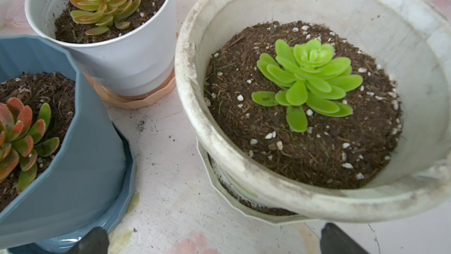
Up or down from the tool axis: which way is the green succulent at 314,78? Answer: Up
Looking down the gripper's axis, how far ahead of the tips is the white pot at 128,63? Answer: 0.132 m
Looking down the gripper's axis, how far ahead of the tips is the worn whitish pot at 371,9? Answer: 0.115 m
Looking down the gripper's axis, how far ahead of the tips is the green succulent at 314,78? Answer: 0.070 m
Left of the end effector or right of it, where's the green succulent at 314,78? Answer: Right
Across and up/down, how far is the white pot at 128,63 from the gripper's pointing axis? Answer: 0.075 m left; 0.033 m up
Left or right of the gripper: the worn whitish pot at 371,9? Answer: Right
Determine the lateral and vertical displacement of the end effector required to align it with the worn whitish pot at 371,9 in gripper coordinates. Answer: 0.117 m right; 0.076 m up
